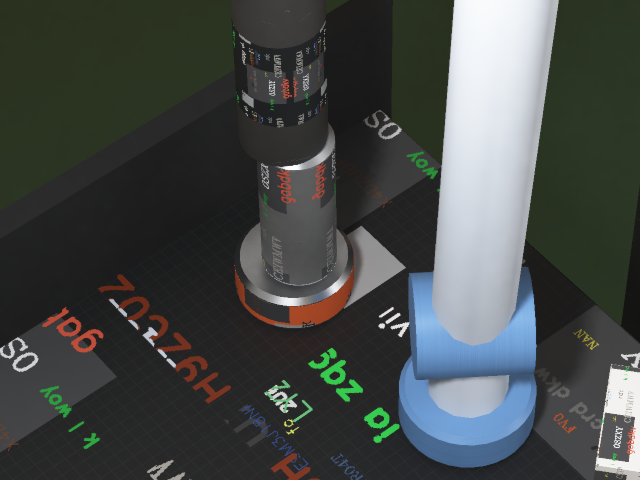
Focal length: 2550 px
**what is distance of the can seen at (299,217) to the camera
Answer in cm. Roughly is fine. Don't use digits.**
One hundred seventy-two centimetres.

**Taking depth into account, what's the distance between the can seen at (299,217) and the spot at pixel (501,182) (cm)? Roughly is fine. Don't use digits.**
Twenty-nine centimetres.

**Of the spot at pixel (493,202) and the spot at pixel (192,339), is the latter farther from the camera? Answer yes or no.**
Yes.

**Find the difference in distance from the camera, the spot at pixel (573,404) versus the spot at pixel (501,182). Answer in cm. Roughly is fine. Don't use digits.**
Thirty centimetres.

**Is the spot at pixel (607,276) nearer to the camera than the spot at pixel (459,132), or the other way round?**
The spot at pixel (459,132).

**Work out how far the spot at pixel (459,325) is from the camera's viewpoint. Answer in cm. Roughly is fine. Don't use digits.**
One hundred sixty-two centimetres.

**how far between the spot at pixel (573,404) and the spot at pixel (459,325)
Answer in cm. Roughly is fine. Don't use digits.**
Seventeen centimetres.

